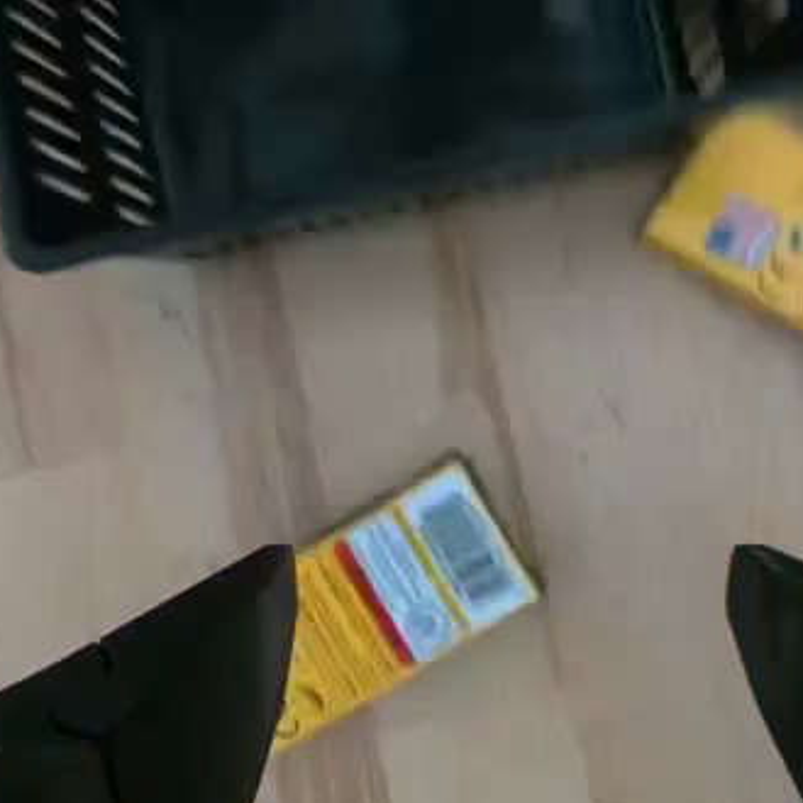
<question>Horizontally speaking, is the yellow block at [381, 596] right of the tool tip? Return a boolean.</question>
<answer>false</answer>
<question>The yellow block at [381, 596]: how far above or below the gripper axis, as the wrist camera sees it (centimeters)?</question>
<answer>4.2 cm down</answer>
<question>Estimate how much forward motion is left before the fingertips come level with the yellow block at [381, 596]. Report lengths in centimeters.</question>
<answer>6.3 cm</answer>
